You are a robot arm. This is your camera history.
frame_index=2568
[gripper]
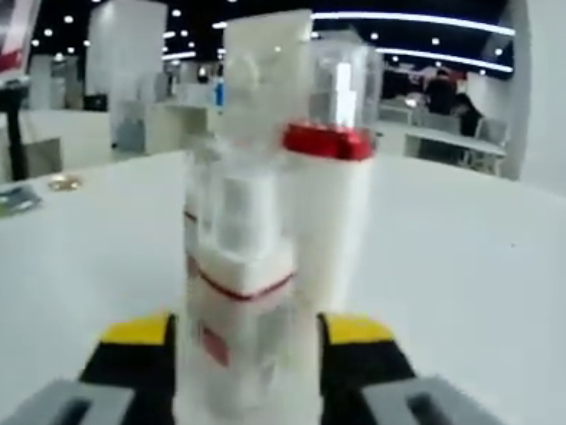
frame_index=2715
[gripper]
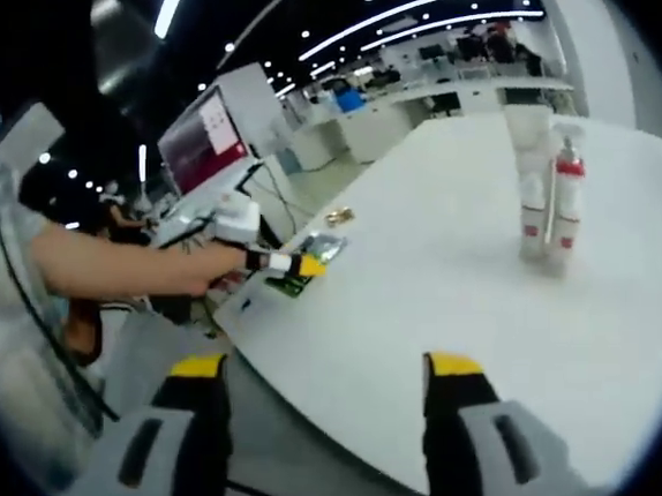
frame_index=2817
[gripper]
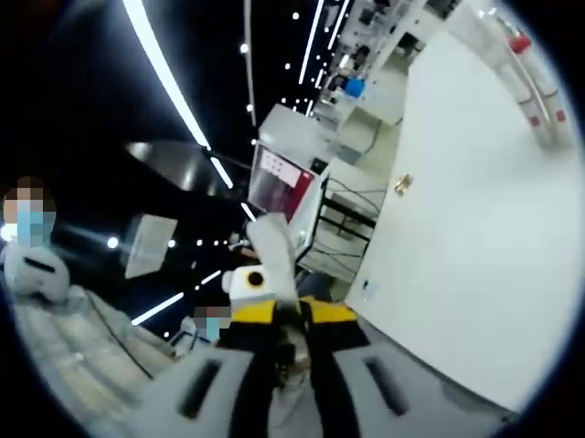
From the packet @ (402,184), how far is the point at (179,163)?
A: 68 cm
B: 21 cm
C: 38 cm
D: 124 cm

A: 68 cm

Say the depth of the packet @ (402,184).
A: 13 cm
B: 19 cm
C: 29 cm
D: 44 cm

D: 44 cm

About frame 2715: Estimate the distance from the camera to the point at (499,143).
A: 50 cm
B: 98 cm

A: 50 cm

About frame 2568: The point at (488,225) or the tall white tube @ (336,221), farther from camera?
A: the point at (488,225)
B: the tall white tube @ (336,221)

A: the point at (488,225)

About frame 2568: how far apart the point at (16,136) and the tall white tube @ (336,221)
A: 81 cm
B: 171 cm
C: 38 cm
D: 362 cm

A: 81 cm

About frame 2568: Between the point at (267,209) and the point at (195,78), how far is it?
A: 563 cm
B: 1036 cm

A: 563 cm

